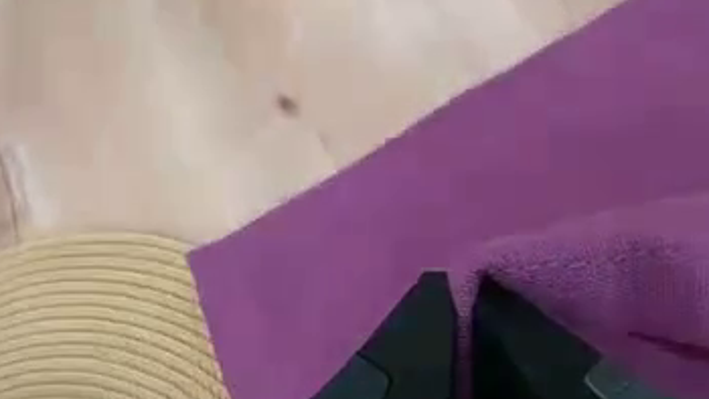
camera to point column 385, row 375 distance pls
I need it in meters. 0.069 m
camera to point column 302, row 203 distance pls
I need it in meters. 0.247 m
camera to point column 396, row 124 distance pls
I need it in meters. 0.241 m
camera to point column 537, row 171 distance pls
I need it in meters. 0.215 m
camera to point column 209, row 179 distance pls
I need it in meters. 0.268 m
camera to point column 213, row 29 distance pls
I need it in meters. 0.288 m
